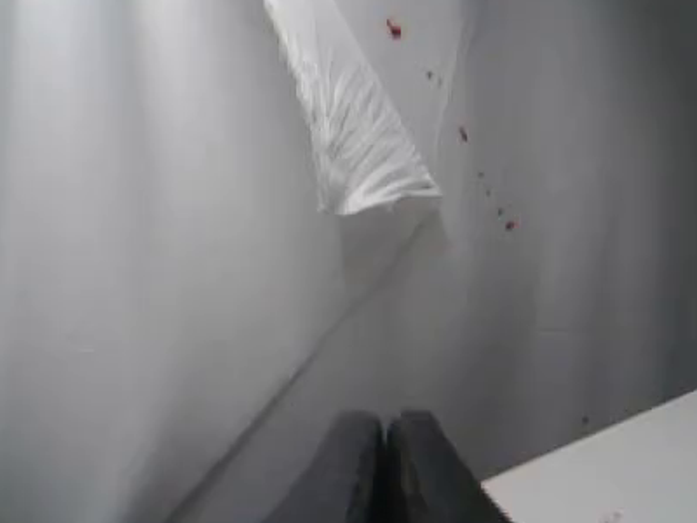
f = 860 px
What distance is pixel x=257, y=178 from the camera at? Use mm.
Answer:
938
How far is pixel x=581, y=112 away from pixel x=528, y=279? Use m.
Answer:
0.190
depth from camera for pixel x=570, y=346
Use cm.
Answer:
96.2
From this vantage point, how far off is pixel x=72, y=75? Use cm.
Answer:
91.2
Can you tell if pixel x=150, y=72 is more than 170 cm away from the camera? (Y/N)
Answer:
N.
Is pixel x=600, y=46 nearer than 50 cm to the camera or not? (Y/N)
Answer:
N.
